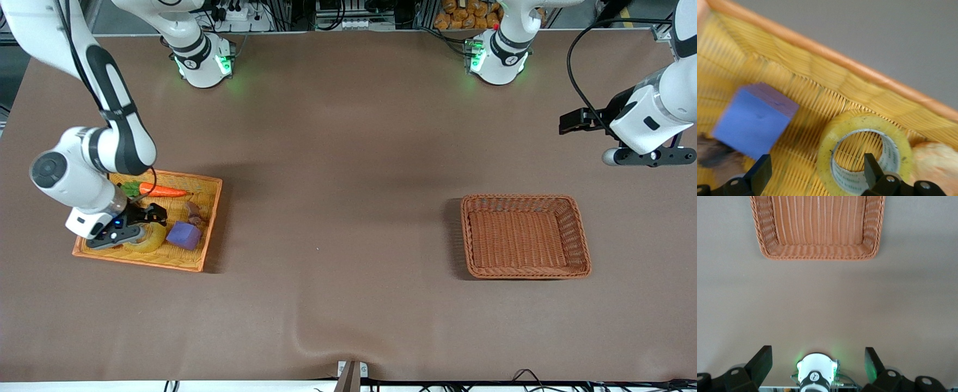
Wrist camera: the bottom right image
Which ways, and how much each, should the gripper shift so its fingertips land on the brown basket near (762, 239)? Answer in centimetres. Count right and up and forward as positive.

(-17.8, 19.7, 29.9)

